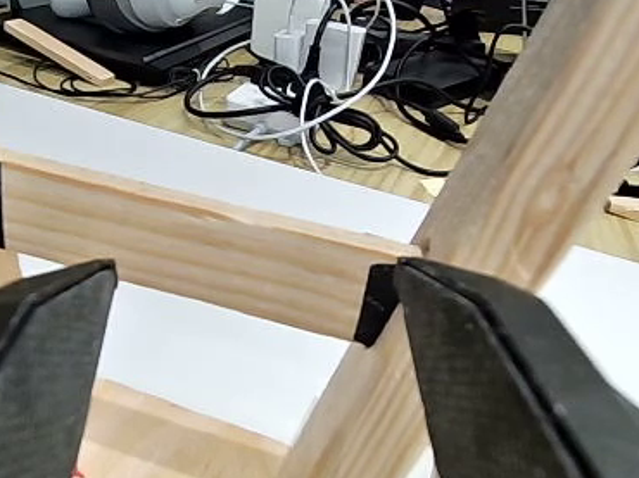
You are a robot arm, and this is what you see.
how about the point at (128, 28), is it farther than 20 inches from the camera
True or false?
True
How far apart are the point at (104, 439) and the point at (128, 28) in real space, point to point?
Roughly 21.5 inches
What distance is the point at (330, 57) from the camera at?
Roughly 21.1 inches
